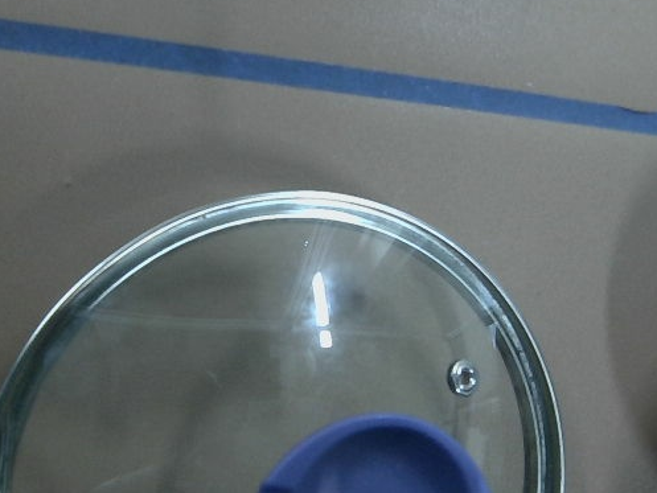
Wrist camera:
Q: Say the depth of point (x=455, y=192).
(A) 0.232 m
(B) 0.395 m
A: (A)
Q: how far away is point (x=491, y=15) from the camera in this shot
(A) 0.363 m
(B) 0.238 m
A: (B)
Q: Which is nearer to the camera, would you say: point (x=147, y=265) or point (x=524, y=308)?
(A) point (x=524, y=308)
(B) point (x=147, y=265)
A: (B)
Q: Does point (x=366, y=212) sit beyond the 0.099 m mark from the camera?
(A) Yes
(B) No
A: (A)
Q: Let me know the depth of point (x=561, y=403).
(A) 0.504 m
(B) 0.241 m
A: (B)
